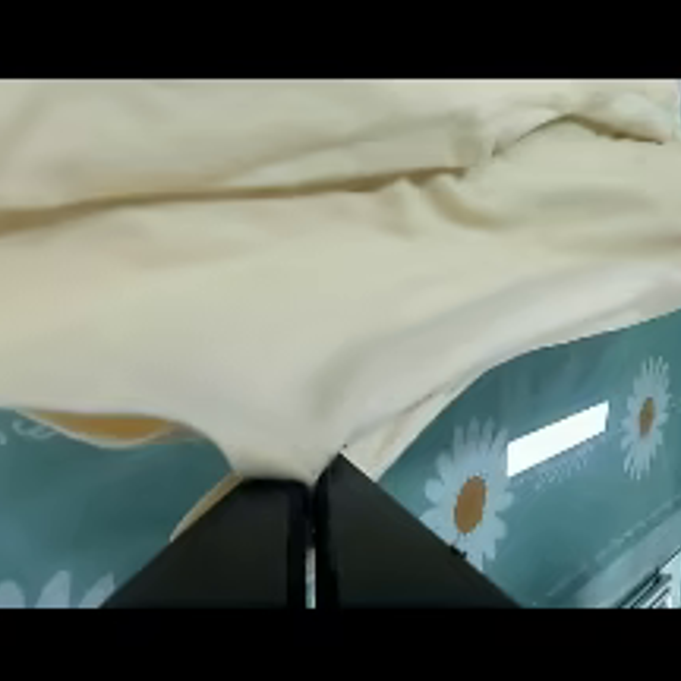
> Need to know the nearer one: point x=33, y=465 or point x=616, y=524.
point x=33, y=465
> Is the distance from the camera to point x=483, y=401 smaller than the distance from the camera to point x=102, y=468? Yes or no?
no
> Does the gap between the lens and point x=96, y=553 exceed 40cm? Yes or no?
no
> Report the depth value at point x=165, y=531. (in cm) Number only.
31.9
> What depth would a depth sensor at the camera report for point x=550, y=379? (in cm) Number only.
56.7
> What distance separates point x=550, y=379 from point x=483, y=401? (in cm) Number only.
9.0
